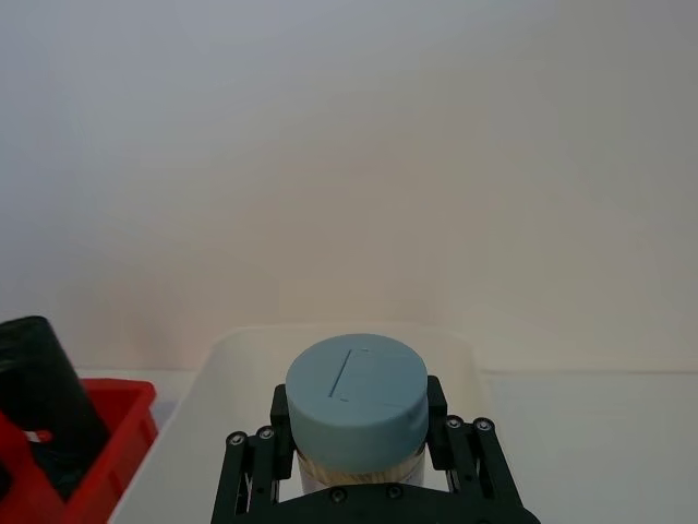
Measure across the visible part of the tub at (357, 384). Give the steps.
Real size ~ 4.2 cm
Opposite edges: (289, 416), (428, 406)
Size in the image = sqrt((428 - 289)**2 + (416 - 406)**2) = 139 px
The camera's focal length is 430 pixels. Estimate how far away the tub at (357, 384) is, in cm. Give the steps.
Depth = focal length * real size / size in the image = 430 * 4.2 / 139 = 13.0 cm
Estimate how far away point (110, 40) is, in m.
0.326
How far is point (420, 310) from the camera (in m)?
0.417
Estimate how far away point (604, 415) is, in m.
0.389
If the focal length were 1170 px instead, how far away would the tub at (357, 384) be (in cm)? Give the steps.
Depth = focal length * real size / size in the image = 1170 * 4.2 / 139 = 35.4 cm
